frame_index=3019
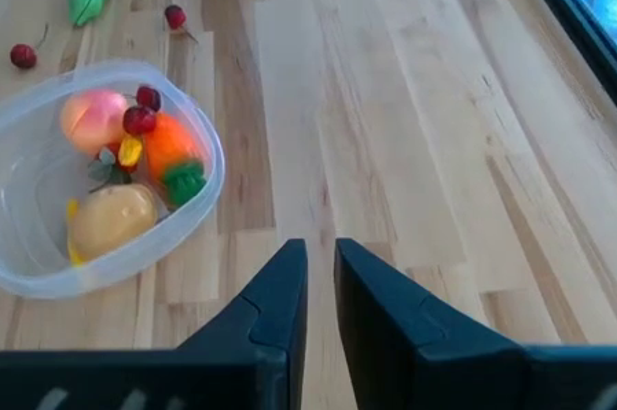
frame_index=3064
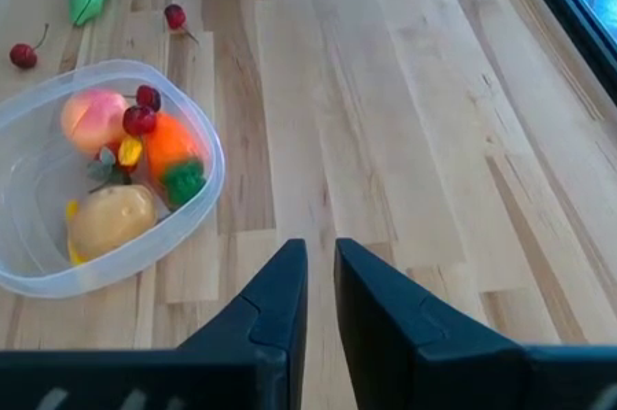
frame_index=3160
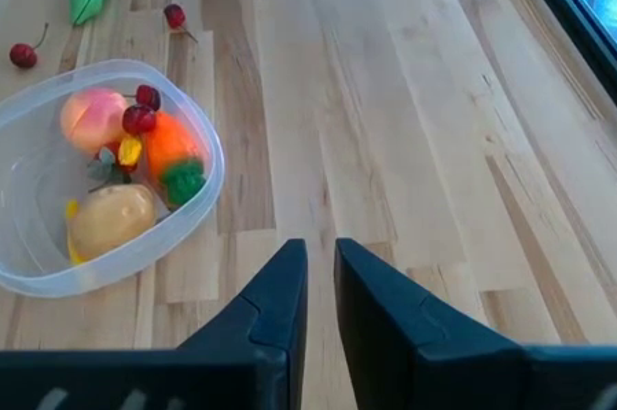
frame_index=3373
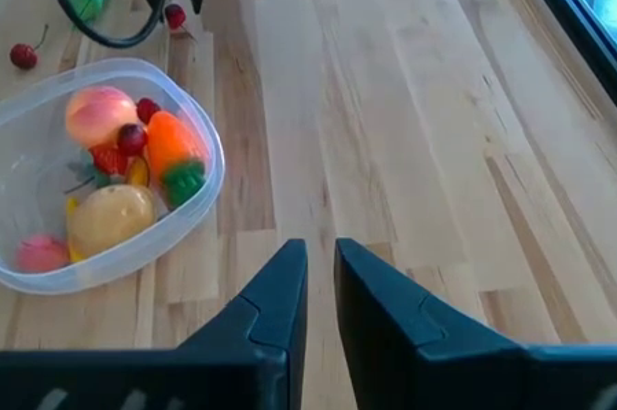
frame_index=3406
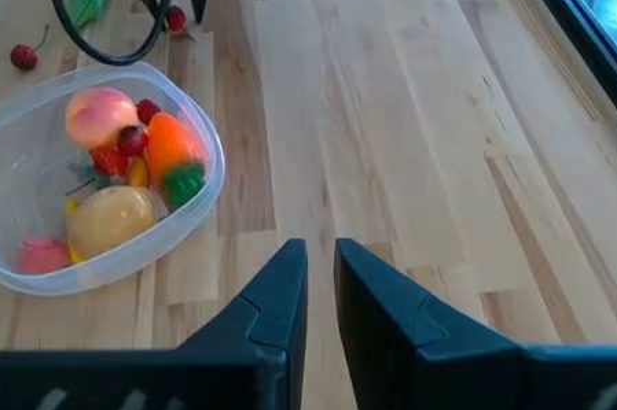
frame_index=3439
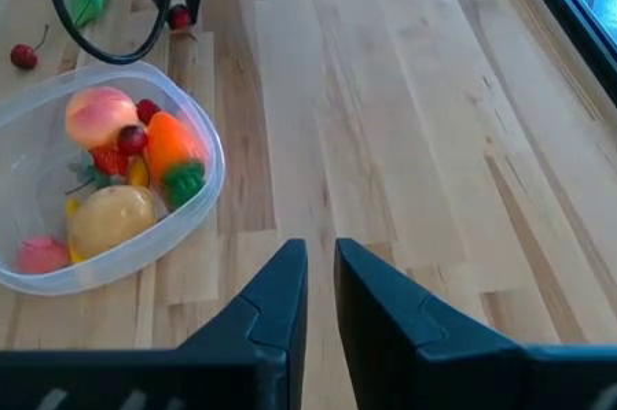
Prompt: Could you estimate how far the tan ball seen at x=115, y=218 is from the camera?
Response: Around 285mm.

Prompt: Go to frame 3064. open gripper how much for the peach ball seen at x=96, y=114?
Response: Around 44mm.

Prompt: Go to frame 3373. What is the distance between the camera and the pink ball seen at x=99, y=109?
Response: Around 334mm.

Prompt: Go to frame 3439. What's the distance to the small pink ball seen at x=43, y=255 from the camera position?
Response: Around 287mm.

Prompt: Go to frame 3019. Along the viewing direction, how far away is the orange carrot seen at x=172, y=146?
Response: Around 327mm.

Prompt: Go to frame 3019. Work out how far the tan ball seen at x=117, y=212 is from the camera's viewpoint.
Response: Around 287mm.

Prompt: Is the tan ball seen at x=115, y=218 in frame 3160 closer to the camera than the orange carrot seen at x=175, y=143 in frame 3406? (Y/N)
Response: Y.

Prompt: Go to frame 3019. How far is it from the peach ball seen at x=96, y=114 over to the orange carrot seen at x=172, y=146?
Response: Around 63mm.

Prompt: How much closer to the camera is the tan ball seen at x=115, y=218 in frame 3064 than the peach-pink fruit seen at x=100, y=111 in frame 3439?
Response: 49mm.

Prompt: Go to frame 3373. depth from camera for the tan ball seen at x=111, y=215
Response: Around 285mm.

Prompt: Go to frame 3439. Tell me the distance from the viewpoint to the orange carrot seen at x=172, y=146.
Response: Around 329mm.

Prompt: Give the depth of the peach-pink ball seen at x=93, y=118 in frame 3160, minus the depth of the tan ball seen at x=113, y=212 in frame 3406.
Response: 44mm.

